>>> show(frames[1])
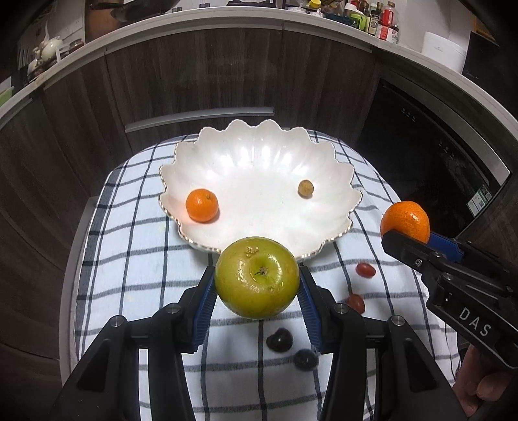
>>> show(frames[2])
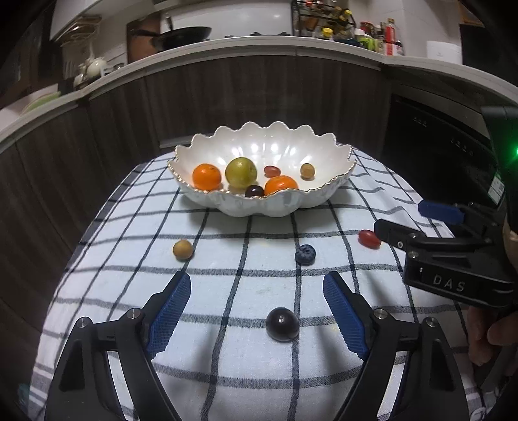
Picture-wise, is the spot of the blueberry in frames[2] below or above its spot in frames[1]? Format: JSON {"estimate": "above"}
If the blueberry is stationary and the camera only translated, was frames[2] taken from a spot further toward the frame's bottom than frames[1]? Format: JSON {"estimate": "yes"}
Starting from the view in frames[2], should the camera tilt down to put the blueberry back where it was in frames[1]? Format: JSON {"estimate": "no"}
